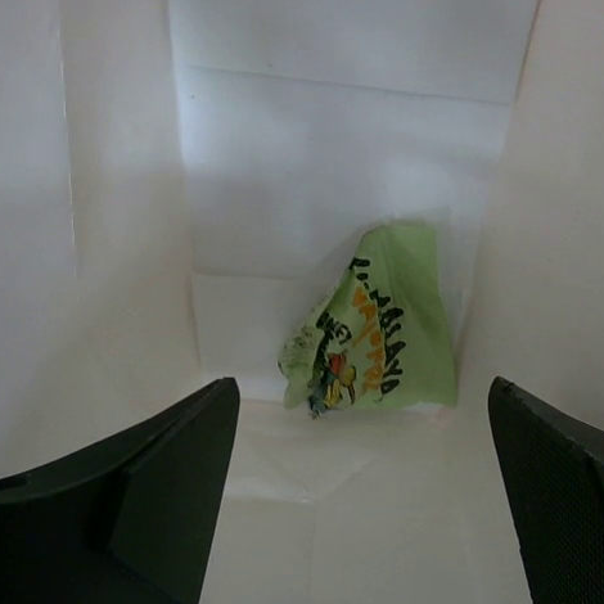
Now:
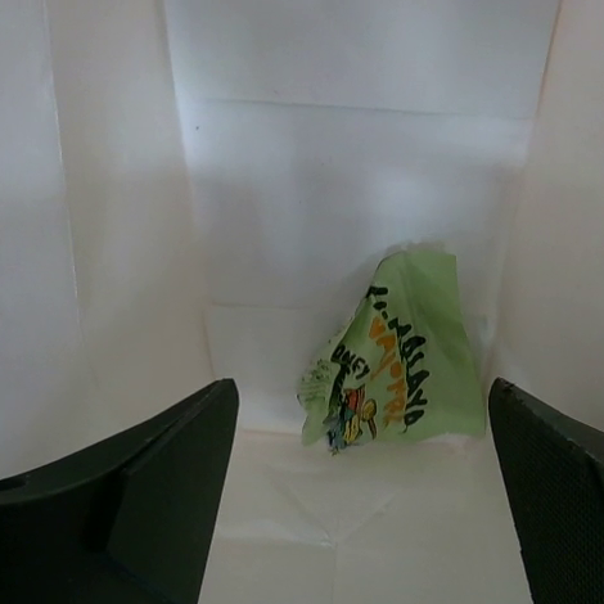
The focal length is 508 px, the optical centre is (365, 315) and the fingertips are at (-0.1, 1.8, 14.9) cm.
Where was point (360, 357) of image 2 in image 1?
[343, 324]
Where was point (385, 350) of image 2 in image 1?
[366, 318]
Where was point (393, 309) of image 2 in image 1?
[374, 280]
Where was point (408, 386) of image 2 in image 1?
[385, 355]
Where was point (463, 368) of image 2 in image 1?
[438, 339]
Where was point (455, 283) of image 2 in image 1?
[434, 257]
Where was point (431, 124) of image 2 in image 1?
[416, 104]
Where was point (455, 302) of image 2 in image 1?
[433, 276]
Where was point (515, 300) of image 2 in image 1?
[494, 272]
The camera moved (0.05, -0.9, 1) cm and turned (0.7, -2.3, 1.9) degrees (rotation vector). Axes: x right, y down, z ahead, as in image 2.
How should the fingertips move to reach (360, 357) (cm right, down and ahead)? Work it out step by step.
In image 1: (343, 324)
Lens distortion: small
With the camera's turn undone = (343, 324) rotated by (-0.7, 2.3, -1.9) degrees = (364, 331)
Disparity in y = 331 - 357 = -26 px
Pixels from centre = 331 - 315 = 16 px
Depth = (focal length · move down - pixels from centre · move ahead) / disparity = (508 · (-0.9) - 16 · 1) / (-26) = (-457.2 - 16) / (-26) = -473.2 / (-26) = 18.2 cm
Right of the camera = (x - centre x) · depth / focal length = (360 - 365) · 18.2 / 508 = -0.2 cm
Down from the camera = (y - centre y) · depth / focal length = (357 - 315) · 18.2 / 508 = 1.5 cm
From the fingertips = (right, down, depth) - fingertips = (-0.2, 1.5, 18.2) - (-0.1, 1.8, 14.9) = (-0.1, -0.3, 3.3) cm
Between the fingers? no
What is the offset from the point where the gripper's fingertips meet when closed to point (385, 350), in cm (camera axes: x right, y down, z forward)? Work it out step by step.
In image 1: (366, 318)
Lens distortion: small
With the camera's turn undone = (366, 318) rotated by (-0.7, 2.3, -1.9) degrees = (387, 324)
Disparity in y = 324 - 350 = -26 px
Pixels from centre = 324 - 315 = 9 px
Depth = (focal length · move down - pixels from centre · move ahead) / disparity = (508 · (-0.9) - 9 · 1) / (-26) = (-457.2 - 9) / (-26) = -466.2 / (-26) = 17.9 cm
Right of the camera = (x - centre x) · depth / focal length = (385 - 365) · 17.9 / 508 = 0.7 cm
Down from the camera = (y - centre y) · depth / focal length = (350 - 315) · 17.9 / 508 = 1.2 cm
From the fingertips = (right, down, depth) - fingertips = (0.7, 1.2, 17.9) - (-0.1, 1.8, 14.9) = (0.8, -0.6, 3.0) cm
Between the fingers? no
